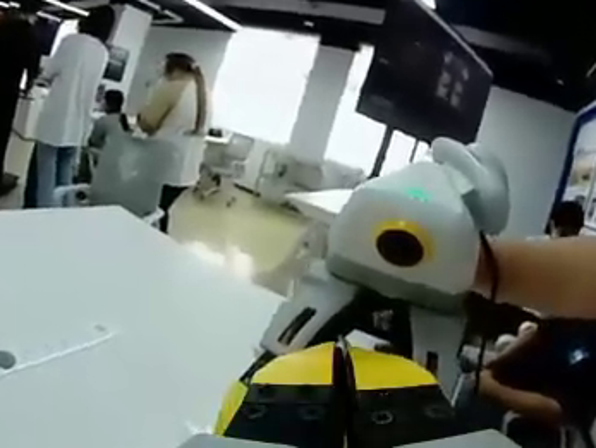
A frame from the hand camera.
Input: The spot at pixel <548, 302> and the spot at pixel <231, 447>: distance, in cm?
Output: 30.7 cm
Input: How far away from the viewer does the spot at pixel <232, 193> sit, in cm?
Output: 512.2 cm
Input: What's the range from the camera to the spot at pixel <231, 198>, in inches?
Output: 195.9 in
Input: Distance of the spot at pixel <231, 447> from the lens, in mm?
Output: 59 mm
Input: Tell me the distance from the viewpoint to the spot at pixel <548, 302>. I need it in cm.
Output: 26.0 cm
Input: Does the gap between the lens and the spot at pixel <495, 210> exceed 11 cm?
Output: yep
